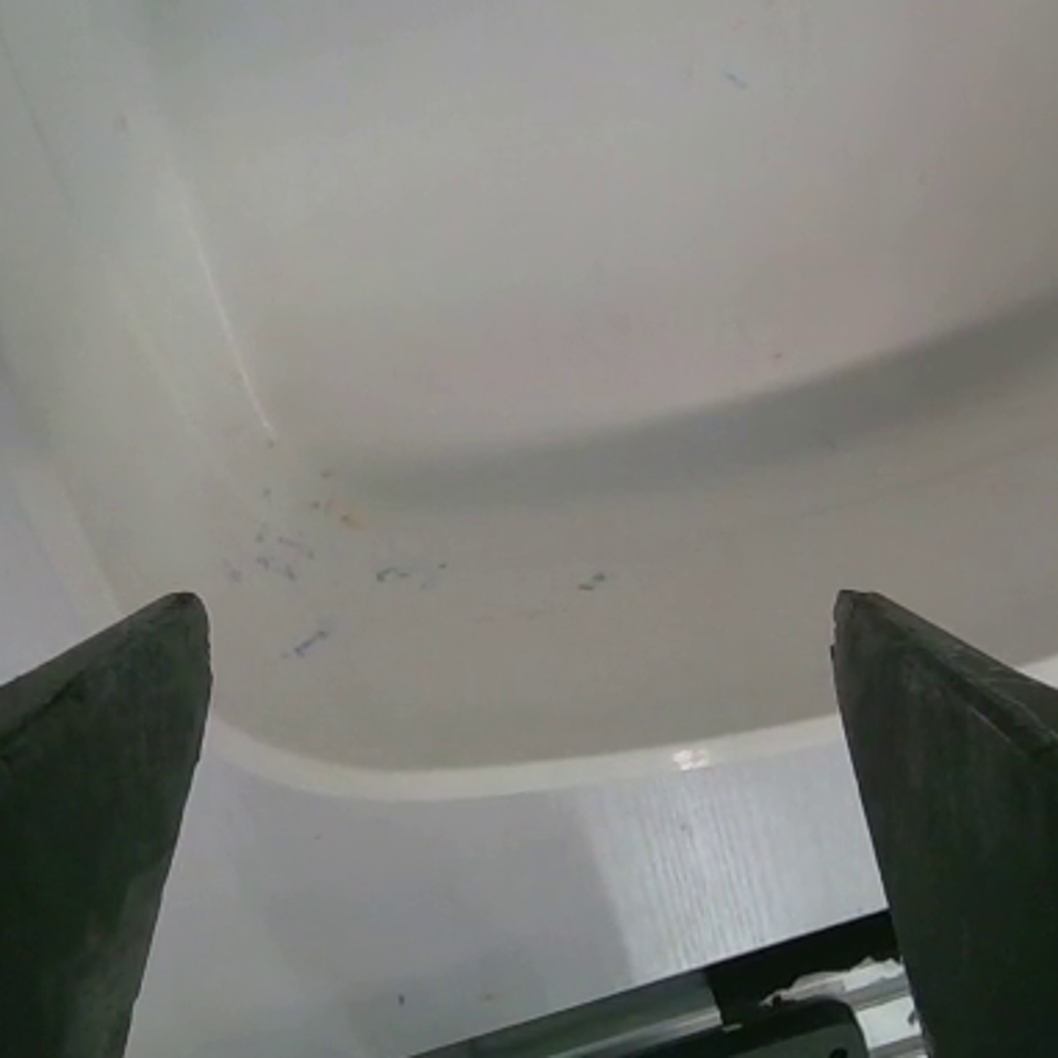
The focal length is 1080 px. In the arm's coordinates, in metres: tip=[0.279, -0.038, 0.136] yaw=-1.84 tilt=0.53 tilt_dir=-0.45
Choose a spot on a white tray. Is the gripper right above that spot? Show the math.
White tray: pixel (541, 253)
Spot straight below the gripper: (474, 388)
Gap right in the image ≈ 0.016 m
Gap up in the image ≈ 0.031 m
Image right, in the arm's axes = (cos(yaw), sin(yaw)) = (cos(-1.84), sin(-1.84)) = (-0.266, -0.964)
Image up, in the arm's axes = (-sin(yaw), cos(yaw)) = (0.964, -0.266)
Move = gap right * image right + gap up * image up = 0.016 * (-0.266, -0.964) + 0.031 * (0.964, -0.266) = (0.026, -0.024) m
Target = tip + move = (0.279, -0.038) + (0.026, -0.024) = (0.305, -0.062) m
Distance to move = sqrt(0.026^2 + (-0.024)^2) = 0.035 m
Lined up (within 0.02 m)? 0.035 >= 0.02, so no
